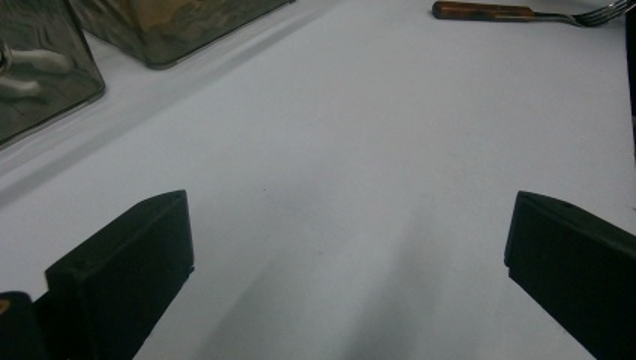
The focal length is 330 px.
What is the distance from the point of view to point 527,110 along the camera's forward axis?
219 mm

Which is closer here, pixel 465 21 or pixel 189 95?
pixel 189 95

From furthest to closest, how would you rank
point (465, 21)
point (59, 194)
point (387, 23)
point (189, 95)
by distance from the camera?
point (465, 21) > point (387, 23) > point (189, 95) > point (59, 194)

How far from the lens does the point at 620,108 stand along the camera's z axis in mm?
234

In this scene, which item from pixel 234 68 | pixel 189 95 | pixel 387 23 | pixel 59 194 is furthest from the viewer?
pixel 387 23

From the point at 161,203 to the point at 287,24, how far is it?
0.214 m

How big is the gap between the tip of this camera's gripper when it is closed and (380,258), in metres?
0.038

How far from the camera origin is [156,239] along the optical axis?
2.66 inches

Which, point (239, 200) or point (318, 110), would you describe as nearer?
point (239, 200)

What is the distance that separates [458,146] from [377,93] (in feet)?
0.196

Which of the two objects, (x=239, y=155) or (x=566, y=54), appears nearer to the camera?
(x=239, y=155)

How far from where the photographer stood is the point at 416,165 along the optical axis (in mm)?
173

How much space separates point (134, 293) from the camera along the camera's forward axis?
6.1 centimetres

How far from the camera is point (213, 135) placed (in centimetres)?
16.8

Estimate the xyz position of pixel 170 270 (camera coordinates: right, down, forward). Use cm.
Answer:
(-3.3, 2.0, 7.3)

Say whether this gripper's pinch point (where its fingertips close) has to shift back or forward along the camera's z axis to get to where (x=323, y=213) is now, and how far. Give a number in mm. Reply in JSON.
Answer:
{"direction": "forward", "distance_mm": 33}

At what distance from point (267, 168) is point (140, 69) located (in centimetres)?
10.7

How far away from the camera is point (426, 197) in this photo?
161 mm

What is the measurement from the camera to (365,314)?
122 millimetres

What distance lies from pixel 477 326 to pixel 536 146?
5.01 inches

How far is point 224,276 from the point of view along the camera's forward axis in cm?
12.4

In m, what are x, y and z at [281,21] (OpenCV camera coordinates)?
(-0.029, -0.123, 0.251)

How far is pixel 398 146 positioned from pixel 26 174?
176 mm

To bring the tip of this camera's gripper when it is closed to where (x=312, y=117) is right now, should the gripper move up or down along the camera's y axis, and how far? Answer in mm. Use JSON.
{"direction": "up", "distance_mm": 43}

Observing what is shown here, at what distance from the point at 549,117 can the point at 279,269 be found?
20.7 cm

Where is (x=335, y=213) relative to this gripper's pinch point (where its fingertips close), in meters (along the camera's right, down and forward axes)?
(-0.002, 0.008, 0.034)

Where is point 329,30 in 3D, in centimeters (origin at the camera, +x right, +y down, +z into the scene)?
(0.9, -11.6, 25.2)
